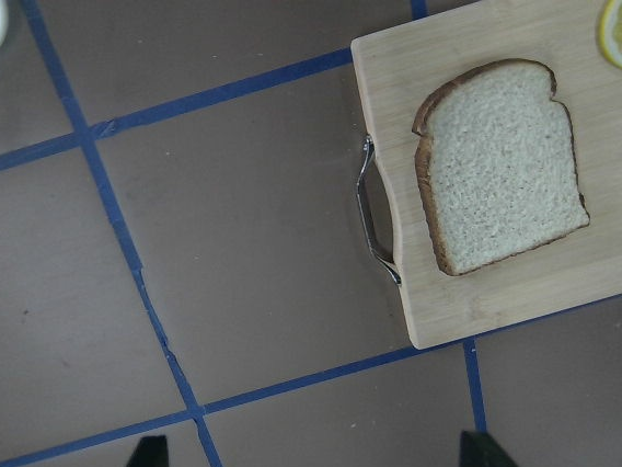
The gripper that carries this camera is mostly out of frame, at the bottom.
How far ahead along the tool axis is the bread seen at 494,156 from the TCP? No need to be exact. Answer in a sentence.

To be level with the bread seen at 494,156, the gripper must still advance 20 cm.

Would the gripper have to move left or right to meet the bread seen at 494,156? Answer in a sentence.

Compared with the jaws, the bread seen at 494,156 is off to the right.

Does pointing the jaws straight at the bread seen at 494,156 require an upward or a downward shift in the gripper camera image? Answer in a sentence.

For the fingers to point right at the bread seen at 494,156, the wrist-cam view says move up.

